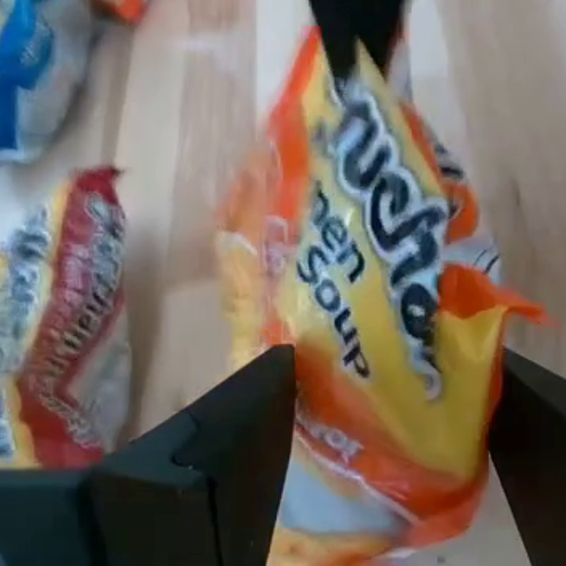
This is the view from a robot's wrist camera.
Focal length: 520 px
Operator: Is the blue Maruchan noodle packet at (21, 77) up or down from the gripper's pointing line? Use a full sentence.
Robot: In the gripper frame, pointing straight at the blue Maruchan noodle packet at (21, 77) requires the gripper to move up.
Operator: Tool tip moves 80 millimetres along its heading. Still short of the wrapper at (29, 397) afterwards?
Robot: no
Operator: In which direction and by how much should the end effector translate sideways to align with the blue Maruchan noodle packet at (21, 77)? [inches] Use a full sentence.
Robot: With respect to the gripper tips, the lateral displacement of the blue Maruchan noodle packet at (21, 77) is 7.0 inches to the left.
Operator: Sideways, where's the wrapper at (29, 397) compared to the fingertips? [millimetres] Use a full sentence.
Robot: Lining my fingers up with the wrapper at (29, 397) takes a sideways move of 105 millimetres to the left.
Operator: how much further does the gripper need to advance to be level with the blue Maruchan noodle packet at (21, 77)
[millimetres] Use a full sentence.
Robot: Along where the gripper points, the separation between its tips and the blue Maruchan noodle packet at (21, 77) is 191 millimetres.
